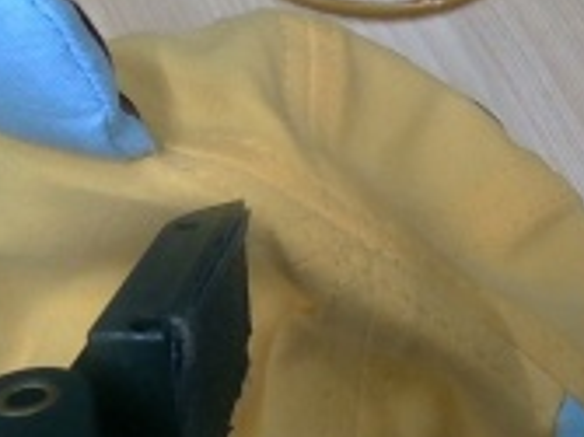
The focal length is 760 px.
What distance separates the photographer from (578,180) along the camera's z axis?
26.5 cm

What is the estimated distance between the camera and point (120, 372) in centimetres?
7.2

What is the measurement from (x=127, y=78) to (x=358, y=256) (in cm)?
5.7

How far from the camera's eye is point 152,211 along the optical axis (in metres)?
0.102

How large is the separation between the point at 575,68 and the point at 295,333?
0.672ft

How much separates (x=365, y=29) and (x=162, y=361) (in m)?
0.223

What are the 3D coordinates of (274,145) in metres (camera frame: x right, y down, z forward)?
(-0.002, -0.010, 0.108)

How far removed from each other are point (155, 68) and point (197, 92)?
0.012m

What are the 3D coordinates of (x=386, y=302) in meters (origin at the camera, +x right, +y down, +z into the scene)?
(0.013, 0.012, 0.105)

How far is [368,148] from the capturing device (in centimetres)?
14.1

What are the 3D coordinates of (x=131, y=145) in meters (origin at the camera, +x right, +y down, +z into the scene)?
(-0.020, -0.009, 0.099)

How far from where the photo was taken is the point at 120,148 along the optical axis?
3.98 inches

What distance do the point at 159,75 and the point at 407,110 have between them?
0.050 metres

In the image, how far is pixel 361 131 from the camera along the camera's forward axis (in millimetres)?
147

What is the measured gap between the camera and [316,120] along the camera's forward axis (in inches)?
5.14

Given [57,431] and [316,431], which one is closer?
[57,431]

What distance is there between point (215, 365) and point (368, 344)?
1.42 inches

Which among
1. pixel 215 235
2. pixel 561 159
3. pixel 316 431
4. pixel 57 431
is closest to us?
pixel 57 431

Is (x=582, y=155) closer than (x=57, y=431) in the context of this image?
No

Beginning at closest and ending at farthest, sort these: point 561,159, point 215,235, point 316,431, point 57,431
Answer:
point 57,431 < point 215,235 < point 316,431 < point 561,159

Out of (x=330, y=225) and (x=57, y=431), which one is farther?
(x=330, y=225)

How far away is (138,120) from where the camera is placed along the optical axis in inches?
4.11

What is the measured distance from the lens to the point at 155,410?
0.239ft
